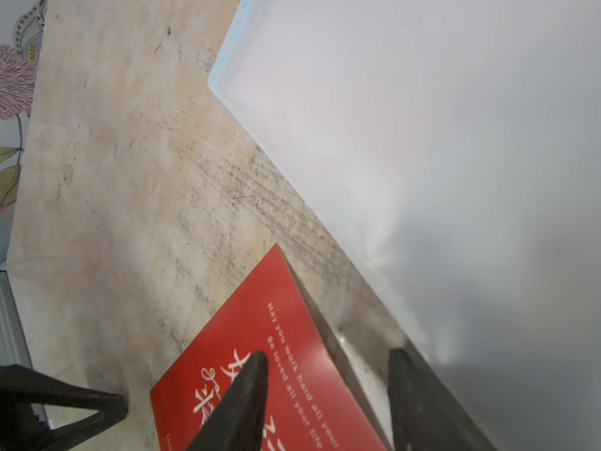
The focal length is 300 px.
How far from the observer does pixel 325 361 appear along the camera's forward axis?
0.380 ft

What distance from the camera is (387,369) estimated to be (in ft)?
0.328

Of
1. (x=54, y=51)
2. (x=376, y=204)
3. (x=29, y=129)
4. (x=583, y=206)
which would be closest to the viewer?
(x=583, y=206)

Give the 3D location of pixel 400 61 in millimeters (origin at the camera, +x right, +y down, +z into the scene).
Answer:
(34, -51, 93)

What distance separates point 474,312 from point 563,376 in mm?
23

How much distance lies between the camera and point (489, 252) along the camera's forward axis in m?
0.078

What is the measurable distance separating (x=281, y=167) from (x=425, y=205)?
6.4 cm

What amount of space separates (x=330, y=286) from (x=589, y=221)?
0.257 ft

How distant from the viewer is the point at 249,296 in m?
0.143

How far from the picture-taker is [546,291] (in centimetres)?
7.1

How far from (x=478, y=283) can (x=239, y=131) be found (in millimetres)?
119

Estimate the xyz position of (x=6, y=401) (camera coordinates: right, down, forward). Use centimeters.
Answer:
(-17.4, 9.7, 20.2)

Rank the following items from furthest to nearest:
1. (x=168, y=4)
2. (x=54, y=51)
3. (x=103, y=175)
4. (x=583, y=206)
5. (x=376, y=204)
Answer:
(x=54, y=51) > (x=103, y=175) > (x=168, y=4) > (x=376, y=204) > (x=583, y=206)

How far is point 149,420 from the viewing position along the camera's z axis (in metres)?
0.204

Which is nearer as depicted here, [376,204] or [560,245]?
[560,245]

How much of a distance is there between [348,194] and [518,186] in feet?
0.172

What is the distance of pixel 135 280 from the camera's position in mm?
217

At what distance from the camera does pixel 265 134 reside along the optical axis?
0.134 meters

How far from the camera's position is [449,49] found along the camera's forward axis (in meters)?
0.083

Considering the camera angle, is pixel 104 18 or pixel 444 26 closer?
pixel 444 26

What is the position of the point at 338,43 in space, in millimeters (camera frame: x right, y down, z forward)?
(15, -65, 108)

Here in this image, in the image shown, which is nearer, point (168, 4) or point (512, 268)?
point (512, 268)
